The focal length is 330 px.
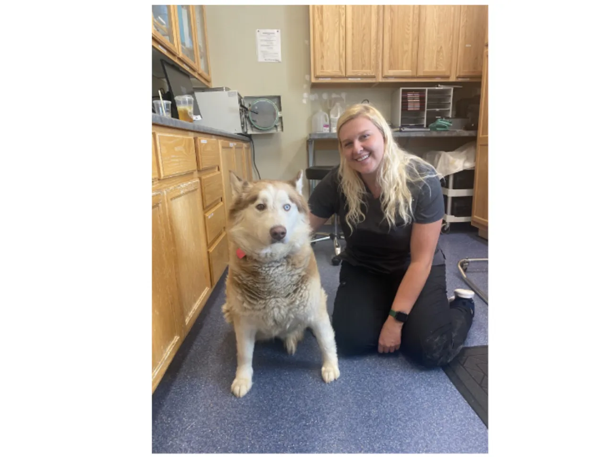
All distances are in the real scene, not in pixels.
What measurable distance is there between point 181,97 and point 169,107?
0.27m

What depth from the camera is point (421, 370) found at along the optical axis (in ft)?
3.97

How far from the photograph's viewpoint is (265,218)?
98 cm

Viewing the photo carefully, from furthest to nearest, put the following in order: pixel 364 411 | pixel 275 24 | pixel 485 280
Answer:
pixel 275 24
pixel 485 280
pixel 364 411

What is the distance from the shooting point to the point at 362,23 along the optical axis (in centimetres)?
273

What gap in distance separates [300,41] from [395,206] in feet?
7.87

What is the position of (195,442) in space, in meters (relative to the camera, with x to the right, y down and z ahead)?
(-0.32, 0.63, 0.98)

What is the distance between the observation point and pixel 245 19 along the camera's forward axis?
256 cm

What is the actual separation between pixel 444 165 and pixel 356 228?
1849mm

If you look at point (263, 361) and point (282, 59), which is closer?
point (263, 361)

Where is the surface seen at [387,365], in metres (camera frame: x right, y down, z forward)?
(0.32, 0.53, 1.25)

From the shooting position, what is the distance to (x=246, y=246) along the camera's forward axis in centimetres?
107

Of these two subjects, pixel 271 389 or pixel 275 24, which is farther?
pixel 275 24

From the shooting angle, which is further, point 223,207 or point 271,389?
point 223,207

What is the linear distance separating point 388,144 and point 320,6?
227cm

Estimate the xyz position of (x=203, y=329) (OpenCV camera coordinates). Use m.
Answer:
(-0.48, 0.48, 1.59)

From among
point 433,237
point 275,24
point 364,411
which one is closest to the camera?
point 364,411

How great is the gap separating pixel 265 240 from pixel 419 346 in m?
0.73

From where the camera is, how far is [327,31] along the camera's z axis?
279 centimetres

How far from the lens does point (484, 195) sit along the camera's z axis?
8.65ft

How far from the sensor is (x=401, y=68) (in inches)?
113

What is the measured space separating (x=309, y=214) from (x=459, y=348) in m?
0.78

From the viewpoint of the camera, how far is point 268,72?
3023 mm
